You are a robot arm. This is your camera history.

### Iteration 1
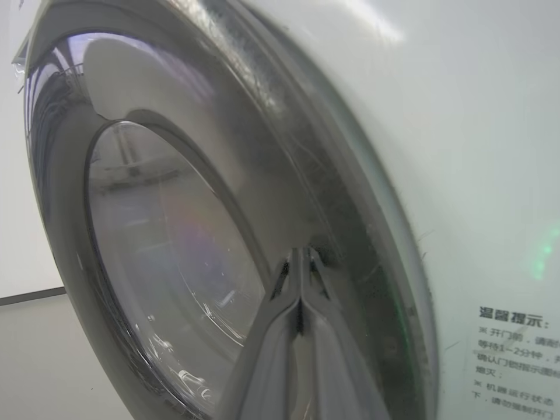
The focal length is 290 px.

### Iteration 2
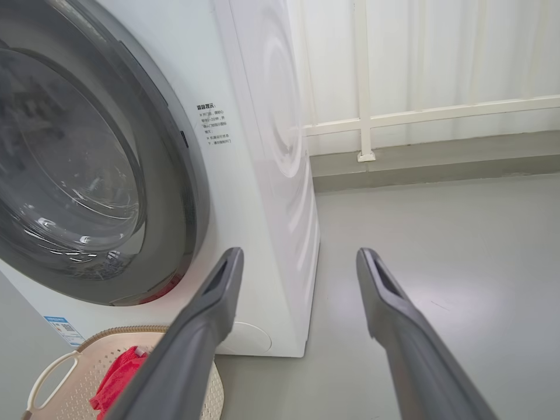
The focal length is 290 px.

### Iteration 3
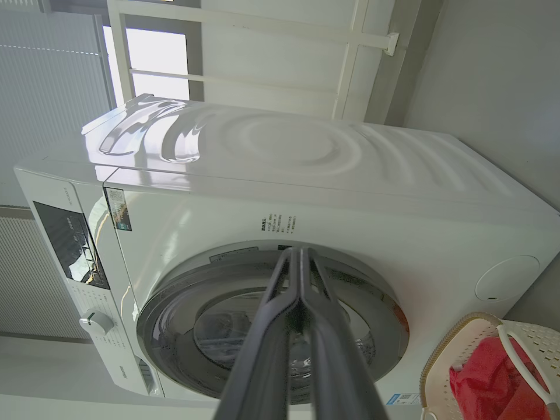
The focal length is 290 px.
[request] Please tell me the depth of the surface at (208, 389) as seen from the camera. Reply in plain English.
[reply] Depth: 64.1 centimeters.
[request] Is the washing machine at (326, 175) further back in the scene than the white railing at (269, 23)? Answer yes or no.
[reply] No
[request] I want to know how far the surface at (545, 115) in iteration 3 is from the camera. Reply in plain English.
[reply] Roughly 56.2 centimeters.
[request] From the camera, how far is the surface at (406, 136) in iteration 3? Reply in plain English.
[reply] About 75.8 centimeters from the camera.
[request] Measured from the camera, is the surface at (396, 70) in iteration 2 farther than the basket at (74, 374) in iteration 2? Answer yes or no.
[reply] Yes
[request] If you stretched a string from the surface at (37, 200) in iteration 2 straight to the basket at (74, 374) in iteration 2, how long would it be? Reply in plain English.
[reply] Just about 35.3 centimeters.
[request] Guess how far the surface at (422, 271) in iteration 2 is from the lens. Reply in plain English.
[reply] The surface at (422, 271) in iteration 2 sits about 78.9 centimeters away.
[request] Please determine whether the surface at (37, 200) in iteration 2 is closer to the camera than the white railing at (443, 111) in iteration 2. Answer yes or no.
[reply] Yes
